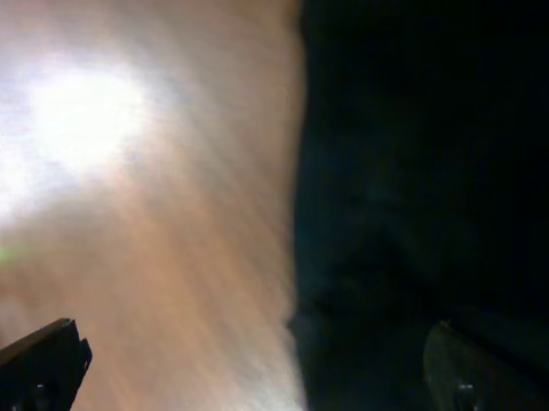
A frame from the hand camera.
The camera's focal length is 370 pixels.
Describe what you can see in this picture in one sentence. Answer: A blurry close-up shows a dark, cloth-like item lying on a brown wood-look surface with a bright glare, and two gripper fingertips at the bottom corners.
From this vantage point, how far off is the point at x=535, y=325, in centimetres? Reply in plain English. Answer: It's roughly 18.6 cm from the lens.
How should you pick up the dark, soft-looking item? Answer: Pinch a fold and lift gently.
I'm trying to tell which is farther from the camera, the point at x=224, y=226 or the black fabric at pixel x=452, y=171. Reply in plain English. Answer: It's the point at x=224, y=226.
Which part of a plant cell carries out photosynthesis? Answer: The chloroplast
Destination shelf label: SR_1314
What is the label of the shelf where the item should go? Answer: The destination shelf label is SR_1314.
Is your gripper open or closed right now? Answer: The gripper is open.
